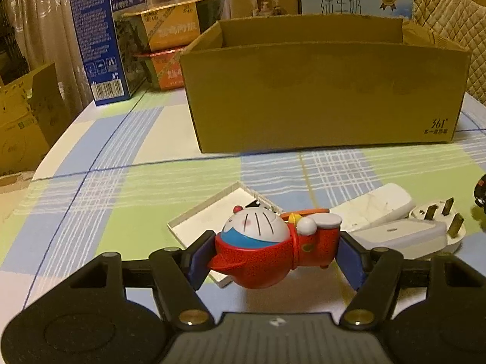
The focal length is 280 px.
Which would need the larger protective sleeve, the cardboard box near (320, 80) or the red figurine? the cardboard box
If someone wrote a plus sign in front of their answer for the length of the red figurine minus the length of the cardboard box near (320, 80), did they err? yes
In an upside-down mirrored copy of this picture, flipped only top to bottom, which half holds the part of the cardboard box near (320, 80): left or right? right
